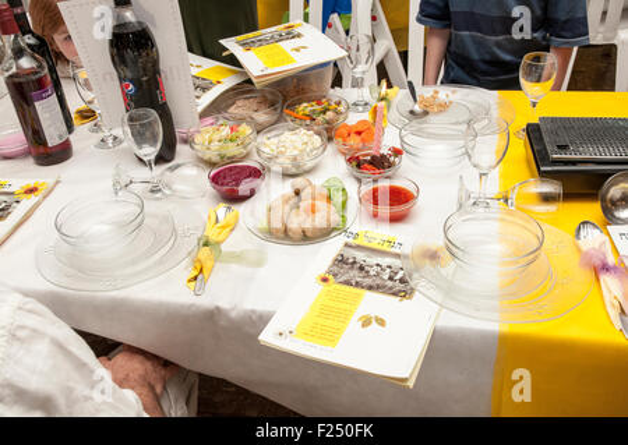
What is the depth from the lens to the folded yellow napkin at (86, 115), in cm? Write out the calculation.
Edges: (73, 118), (95, 111)
True span across the view: about 7.3 cm
Span in the image = sqrt((95 - 73)^2 + (118 - 111)^2) = 23 px
Focal length: about 490 px
Distance = focal length * true span / span in the image = 490 * 7.3 / 23 = 155.5 cm
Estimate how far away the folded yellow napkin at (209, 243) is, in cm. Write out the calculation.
Edges: (229, 205), (188, 288)
True span across the view: about 17.9 cm
Span in the image = sqrt((229 - 188)^2 + (288 - 205)^2) = 93 px
Distance = focal length * true span / span in the image = 490 * 17.9 / 93 = 94.3 cm
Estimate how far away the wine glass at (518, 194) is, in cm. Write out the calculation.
Edges: (460, 187), (562, 197)
True span across the view: about 20.8 cm
Span in the image = sqrt((562 - 460)^2 + (197 - 187)^2) = 102 px
Distance = focal length * true span / span in the image = 490 * 20.8 / 102 = 99.9 cm
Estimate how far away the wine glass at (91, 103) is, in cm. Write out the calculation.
Edges: (70, 64), (116, 147)
True span across the view: about 27.0 cm
Span in the image = sqrt((116 - 70)^2 + (147 - 64)^2) = 95 px
Distance = focal length * true span / span in the image = 490 * 27.0 / 95 = 139.3 cm
